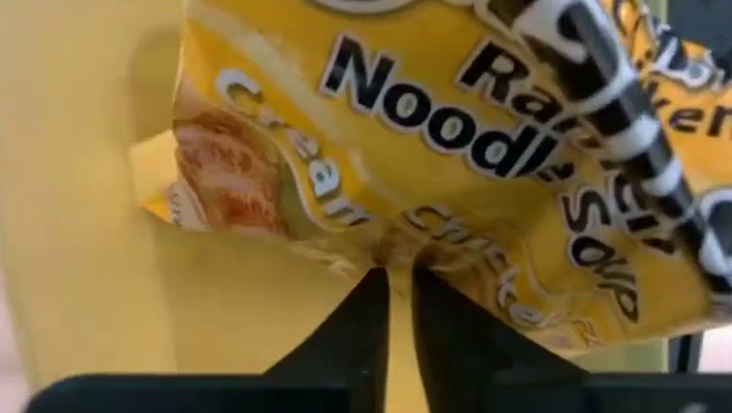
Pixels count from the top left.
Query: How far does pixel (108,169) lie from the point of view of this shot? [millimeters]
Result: Roughly 128 millimeters.
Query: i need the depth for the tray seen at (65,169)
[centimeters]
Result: Roughly 12.5 centimeters.
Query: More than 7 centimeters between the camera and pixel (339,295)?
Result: Yes.
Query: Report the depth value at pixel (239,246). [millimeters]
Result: Roughly 142 millimeters.
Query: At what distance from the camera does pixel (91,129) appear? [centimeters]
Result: Roughly 12.6 centimeters.
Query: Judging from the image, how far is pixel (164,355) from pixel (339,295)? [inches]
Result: Roughly 2.4 inches.
